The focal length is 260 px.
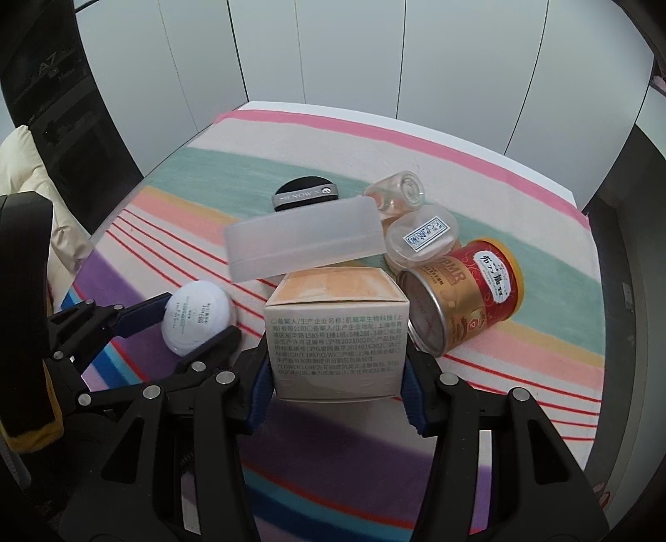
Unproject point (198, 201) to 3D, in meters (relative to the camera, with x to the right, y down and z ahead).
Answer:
(-0.139, -0.063, 0.234)

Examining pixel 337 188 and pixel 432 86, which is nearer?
pixel 337 188

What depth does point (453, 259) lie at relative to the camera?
129 mm

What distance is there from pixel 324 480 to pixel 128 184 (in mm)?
1293

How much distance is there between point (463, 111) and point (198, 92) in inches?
47.33

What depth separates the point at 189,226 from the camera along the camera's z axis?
0.216m

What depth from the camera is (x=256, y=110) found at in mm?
341

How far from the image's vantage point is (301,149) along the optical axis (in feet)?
0.880

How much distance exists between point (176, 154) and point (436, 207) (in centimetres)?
34.5

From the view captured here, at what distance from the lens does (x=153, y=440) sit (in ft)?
0.140

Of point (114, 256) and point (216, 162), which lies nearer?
point (114, 256)

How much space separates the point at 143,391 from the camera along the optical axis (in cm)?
6.1

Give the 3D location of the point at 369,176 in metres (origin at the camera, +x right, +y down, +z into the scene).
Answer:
(0.035, -0.083, 0.238)

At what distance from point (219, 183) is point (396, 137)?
20.9 cm

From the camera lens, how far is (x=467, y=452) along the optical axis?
0.044 metres

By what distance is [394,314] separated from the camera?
0.087 m

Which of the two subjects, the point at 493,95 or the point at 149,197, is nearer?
the point at 149,197
